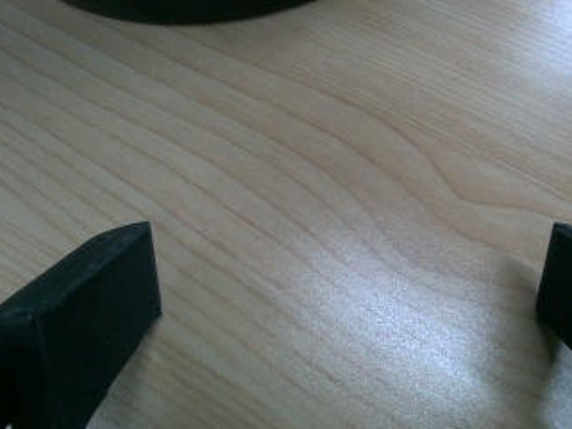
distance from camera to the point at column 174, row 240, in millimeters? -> Around 123 mm.
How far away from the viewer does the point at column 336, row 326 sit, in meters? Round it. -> It's about 0.11 m away.
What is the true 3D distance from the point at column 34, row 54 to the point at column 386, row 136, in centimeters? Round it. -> roughly 14 cm
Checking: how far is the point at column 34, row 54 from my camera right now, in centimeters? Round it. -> About 16 cm from the camera.
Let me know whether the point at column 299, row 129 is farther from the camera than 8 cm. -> yes
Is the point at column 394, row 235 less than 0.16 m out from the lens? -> yes
